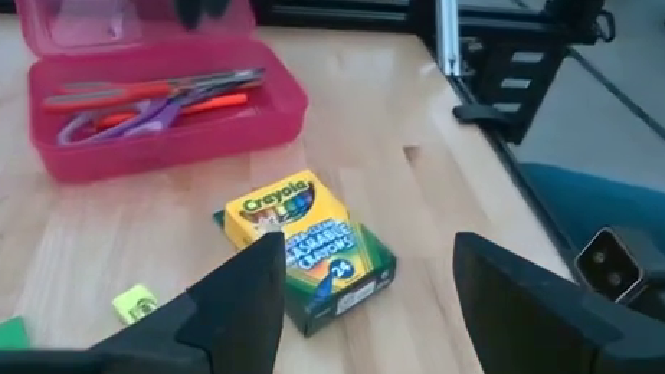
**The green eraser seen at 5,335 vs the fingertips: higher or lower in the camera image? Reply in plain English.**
In the camera image, the green eraser seen at 5,335 appears lower than the fingertips.

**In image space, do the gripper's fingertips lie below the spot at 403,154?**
Yes.

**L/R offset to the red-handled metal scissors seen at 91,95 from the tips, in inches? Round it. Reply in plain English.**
The TCP must translate sideways to align with the red-handled metal scissors seen at 91,95, by 8 inches left.

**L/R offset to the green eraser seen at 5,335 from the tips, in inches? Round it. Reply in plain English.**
The TCP must translate sideways to align with the green eraser seen at 5,335, by 7 inches left.

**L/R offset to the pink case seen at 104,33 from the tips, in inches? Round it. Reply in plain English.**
The TCP must translate sideways to align with the pink case seen at 104,33, by 9 inches left.

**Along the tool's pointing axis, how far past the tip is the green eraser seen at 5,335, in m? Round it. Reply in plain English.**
For the fingertips to be even with the green eraser seen at 5,335, the arm must advance 0.11 meters.

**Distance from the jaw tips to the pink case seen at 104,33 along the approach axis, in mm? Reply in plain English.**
In the pointing direction, the distance still to close between the jaws and the pink case seen at 104,33 is 368 millimeters.

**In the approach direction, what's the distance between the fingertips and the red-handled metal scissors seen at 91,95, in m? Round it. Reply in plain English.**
Measured along the approach axis, the fingertips are short of the red-handled metal scissors seen at 91,95 by 0.28 meters.

